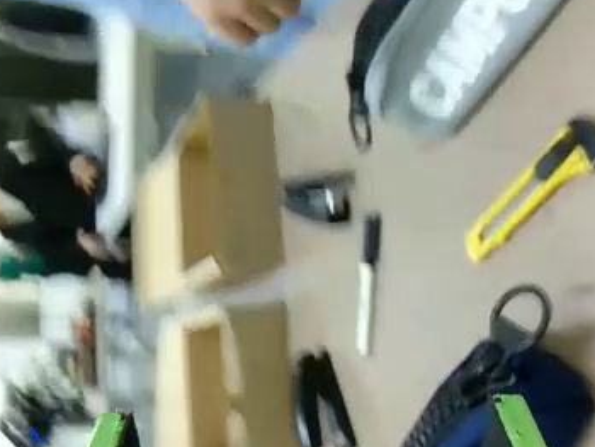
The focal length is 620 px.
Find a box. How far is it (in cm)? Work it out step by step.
Location: (233, 182)
Edge pixels: (200, 99), (210, 287)
Apparent size = √((210 − 200)² + (287 − 99)²) = 188 px
Physical size ≈ 25.1 cm
Depth = focal length × physical size ÷ apparent size = 620 × 25.1 ÷ 188 = 82.8 cm
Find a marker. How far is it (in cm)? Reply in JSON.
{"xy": [366, 296], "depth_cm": 58.4}
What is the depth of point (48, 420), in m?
1.101
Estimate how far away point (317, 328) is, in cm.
69.4
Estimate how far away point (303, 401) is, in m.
0.630
